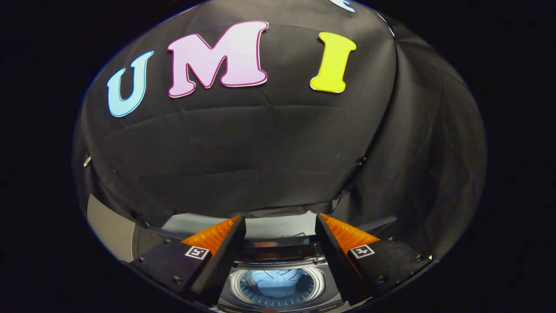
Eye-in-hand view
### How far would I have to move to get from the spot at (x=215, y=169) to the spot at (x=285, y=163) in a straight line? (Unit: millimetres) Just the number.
332

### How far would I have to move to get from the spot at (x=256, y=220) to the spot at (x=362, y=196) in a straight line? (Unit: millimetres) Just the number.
787

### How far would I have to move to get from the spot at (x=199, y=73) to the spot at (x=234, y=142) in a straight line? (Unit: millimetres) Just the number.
340

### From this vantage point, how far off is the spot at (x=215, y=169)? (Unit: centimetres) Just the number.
61.9

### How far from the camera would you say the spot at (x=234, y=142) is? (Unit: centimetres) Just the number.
54.1

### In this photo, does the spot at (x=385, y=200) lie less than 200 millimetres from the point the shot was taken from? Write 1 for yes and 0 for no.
0

